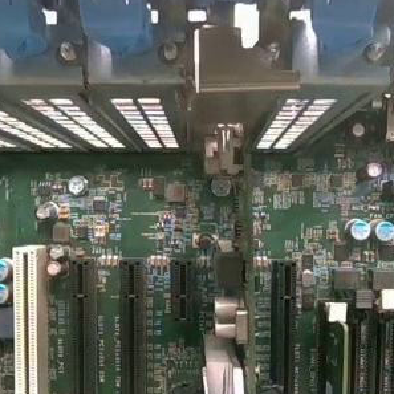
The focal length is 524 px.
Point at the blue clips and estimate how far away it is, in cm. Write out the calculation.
Position in the image: (109, 0)
Opposite edges: (80, 11), (146, 2)
Apparent size = √((146 - 80)² + (11 - 2)²) = 67 px
Real size ≈ 1.2 cm
Distance from the camera = focal length · real size / apparent size = 524 · 1.2 / 67 = 9.4 cm
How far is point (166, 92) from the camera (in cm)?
11.4
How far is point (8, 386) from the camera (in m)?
0.219
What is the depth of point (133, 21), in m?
0.094
